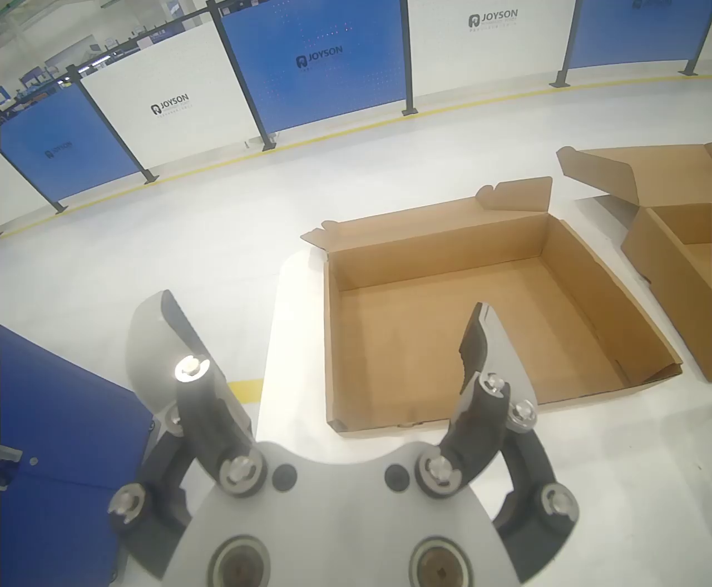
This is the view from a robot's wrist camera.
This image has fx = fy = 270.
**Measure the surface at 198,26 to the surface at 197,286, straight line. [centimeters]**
The actual distance between the surface at 198,26 and the surface at 197,286 is close to 216 cm.

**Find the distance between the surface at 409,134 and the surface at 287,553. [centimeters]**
Taking depth into account, the surface at 409,134 and the surface at 287,553 are 277 cm apart.

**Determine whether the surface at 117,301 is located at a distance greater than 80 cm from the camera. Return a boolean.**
True

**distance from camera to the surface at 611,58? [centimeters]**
Looking through the camera, the surface at 611,58 is about 222 cm away.

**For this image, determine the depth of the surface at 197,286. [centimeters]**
The depth of the surface at 197,286 is 164 cm.

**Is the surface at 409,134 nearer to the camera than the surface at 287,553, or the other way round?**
In the comparison between the surface at 287,553 and the surface at 409,134, the closer to the camera is the surface at 287,553.

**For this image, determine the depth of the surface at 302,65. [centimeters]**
From the viewpoint of this photo, the surface at 302,65 is 226 cm away.

